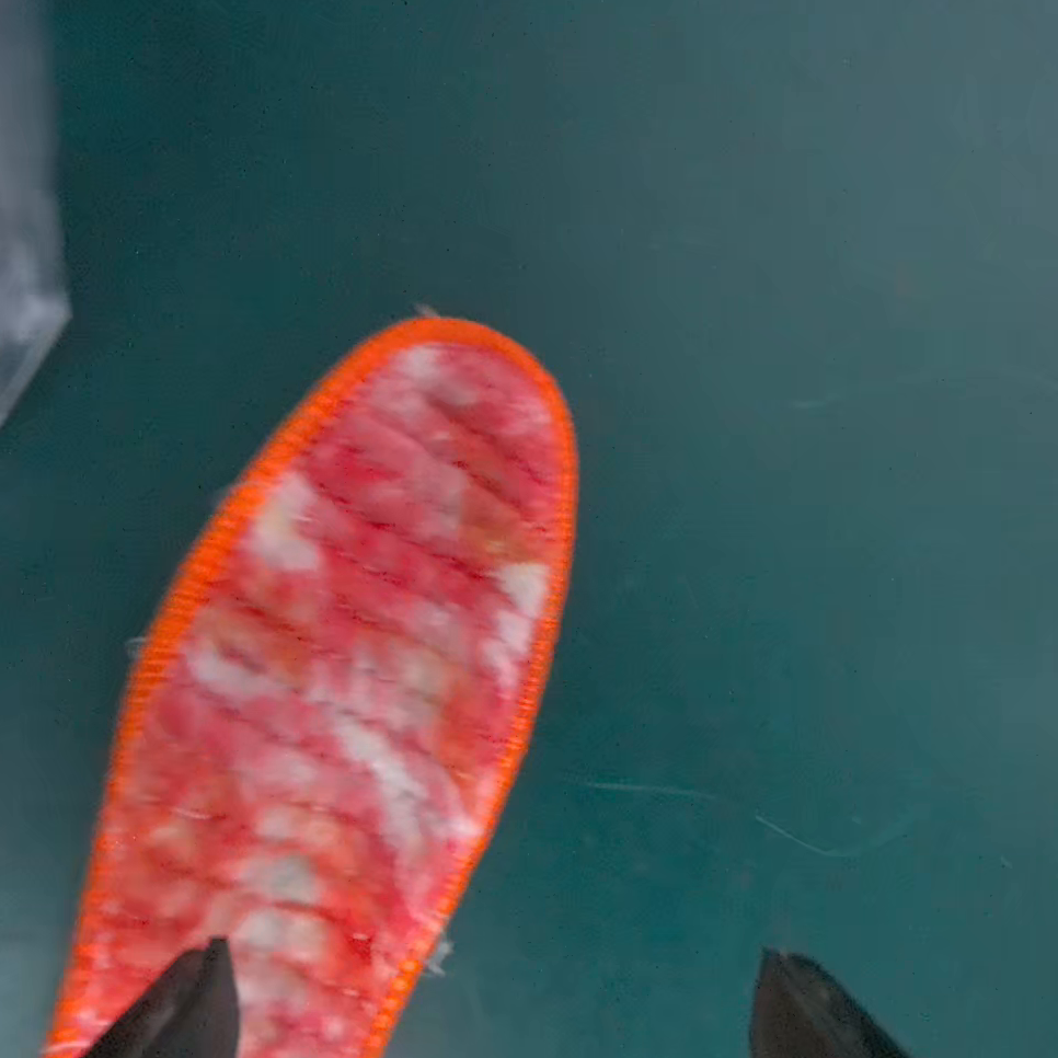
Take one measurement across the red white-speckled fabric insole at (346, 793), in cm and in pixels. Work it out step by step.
Actual size ~ 7.0 cm
Edge pixels: (124, 702), (482, 849)
Size in the image = sqrt((482 - 124)**2 + (849 - 702)**2) = 387 px
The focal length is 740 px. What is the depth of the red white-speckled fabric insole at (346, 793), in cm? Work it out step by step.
Distance = focal length * actual size / size in the image = 740 * 7.0 / 387 = 13.4 cm
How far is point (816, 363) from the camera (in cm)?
19.8
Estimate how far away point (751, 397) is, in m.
0.188
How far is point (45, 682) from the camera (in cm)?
12.6
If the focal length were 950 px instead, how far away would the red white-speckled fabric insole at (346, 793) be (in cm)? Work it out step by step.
Distance = focal length * actual size / size in the image = 950 * 7.0 / 387 = 17.2 cm
